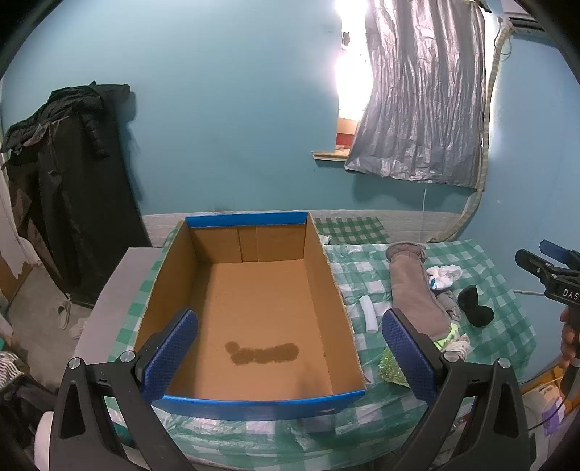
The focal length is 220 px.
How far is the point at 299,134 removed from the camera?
934 mm

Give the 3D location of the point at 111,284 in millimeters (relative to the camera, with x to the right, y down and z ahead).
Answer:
(-382, 88, 360)

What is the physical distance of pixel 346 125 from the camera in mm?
964

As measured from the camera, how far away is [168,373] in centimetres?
7.0

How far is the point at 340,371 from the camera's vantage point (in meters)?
0.22

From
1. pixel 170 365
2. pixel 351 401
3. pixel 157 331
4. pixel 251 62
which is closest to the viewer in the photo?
pixel 170 365

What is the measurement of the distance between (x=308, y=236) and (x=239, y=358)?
0.23 meters

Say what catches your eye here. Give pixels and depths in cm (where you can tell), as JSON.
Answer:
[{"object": "white tube", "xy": [370, 313], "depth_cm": 33.3}, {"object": "grey-brown mitt", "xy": [413, 290], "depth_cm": 32.6}, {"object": "black sock", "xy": [475, 308]}]

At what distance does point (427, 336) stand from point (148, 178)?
1.30 meters

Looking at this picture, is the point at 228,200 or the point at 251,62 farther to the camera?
the point at 228,200

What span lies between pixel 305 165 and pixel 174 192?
0.71 m

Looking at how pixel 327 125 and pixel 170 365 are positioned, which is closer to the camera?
pixel 170 365

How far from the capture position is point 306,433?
19.7 cm

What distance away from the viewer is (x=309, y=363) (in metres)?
0.28

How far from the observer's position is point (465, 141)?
2.873 feet

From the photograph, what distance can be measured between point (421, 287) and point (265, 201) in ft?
3.06

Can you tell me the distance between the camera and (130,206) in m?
1.00

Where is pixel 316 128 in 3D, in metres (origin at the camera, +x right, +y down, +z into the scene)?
(0.129, -0.533, 0.918)
